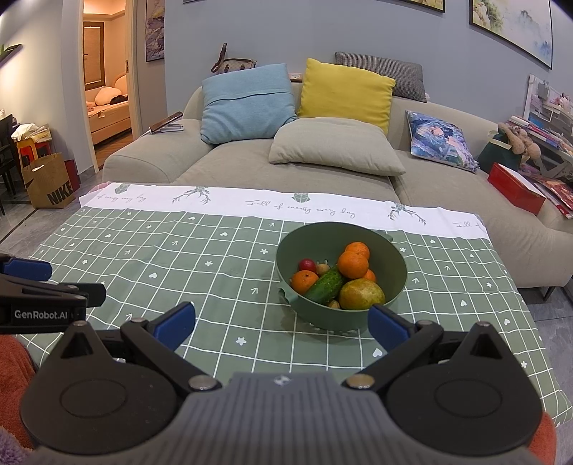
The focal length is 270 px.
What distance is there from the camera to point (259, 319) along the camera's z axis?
382 millimetres

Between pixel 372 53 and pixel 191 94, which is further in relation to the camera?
pixel 191 94

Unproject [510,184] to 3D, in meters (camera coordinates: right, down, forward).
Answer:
(0.916, -0.228, 0.770)

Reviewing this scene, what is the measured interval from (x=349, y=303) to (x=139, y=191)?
26.87 inches

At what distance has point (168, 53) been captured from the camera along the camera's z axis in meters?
1.258

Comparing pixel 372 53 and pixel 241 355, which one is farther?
pixel 372 53

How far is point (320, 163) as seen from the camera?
0.841 metres

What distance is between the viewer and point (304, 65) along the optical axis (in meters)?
1.256

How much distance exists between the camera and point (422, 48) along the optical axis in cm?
106.7

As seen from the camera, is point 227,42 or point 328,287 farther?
point 227,42

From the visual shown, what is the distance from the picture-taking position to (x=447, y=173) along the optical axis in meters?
0.910

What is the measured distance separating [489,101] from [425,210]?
1.247m

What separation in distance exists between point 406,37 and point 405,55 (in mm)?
121

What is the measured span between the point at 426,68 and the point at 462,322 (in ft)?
4.767

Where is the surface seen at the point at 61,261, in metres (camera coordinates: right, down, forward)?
(-0.497, 0.046, 0.447)

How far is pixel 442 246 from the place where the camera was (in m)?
0.541

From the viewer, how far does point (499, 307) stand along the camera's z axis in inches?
14.99
